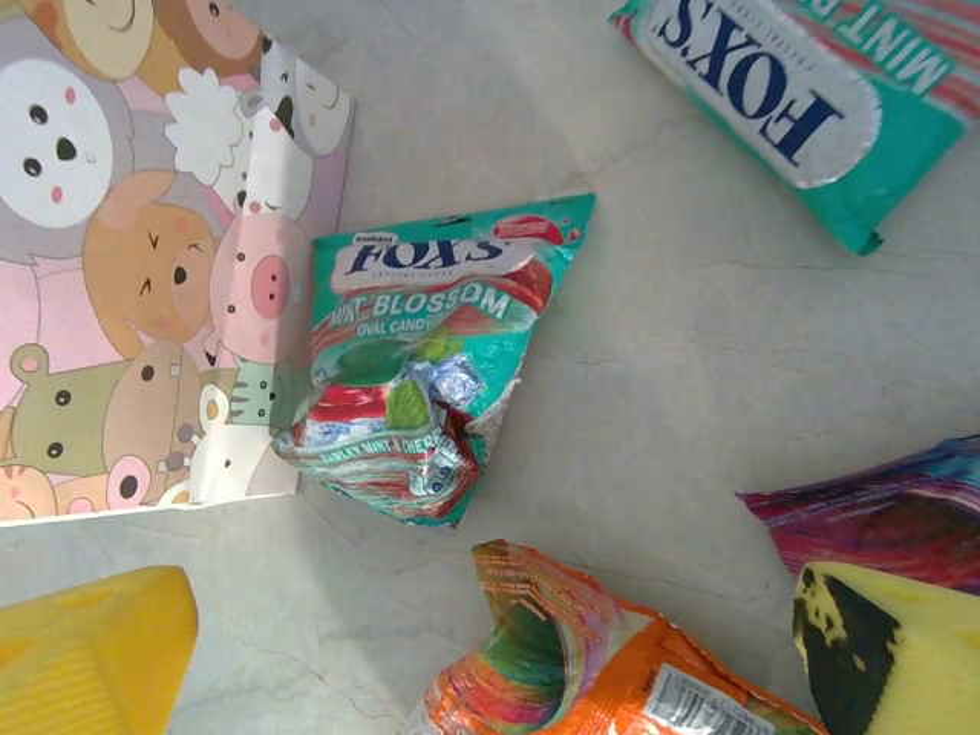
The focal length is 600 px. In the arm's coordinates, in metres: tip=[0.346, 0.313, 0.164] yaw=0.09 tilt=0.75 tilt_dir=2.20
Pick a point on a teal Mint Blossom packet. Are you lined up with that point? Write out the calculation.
Teal Mint Blossom packet: at (421, 360)
Where the gripper would land if lowered vertically: (664, 521)
Gap right in the image ≈ -0.067 m
Gap up in the image ≈ 0.056 m
Image right, in the arm's axes = (cos(yaw), sin(yaw)) = (cos(0.09), sin(0.09)) = (0.996, 0.090)
Image up, in the arm's axes = (-sin(yaw), cos(yaw)) = (-0.090, 0.996)
Move = gap right · image right + gap up · image up = -0.067 · (0.996, 0.090) + 0.056 · (-0.090, 0.996) = (-0.072, 0.050) m
Goal = tip + move = (0.346, 0.313) + (-0.072, 0.050) = (0.274, 0.363) m
Length of the move = √((-0.072)² + 0.050²) = 0.088 m
Lined up (within 0.02 m)? 0.088 ≥ 0.02, so no
